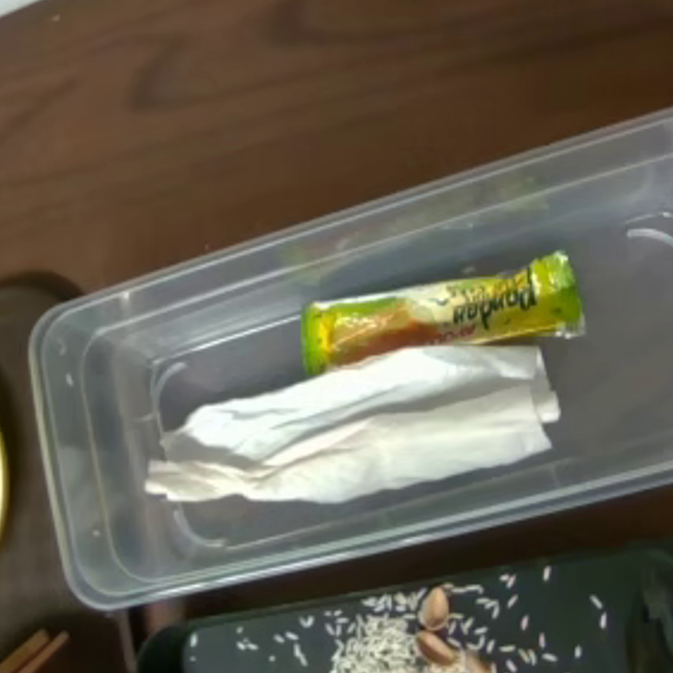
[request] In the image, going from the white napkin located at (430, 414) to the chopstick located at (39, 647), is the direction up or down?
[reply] down
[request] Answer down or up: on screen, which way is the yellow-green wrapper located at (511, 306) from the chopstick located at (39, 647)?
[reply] up
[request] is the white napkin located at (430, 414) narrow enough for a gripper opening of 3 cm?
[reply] No.
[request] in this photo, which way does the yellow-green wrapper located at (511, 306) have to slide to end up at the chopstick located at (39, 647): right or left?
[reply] left
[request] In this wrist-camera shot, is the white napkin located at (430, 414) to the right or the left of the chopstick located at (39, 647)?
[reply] right
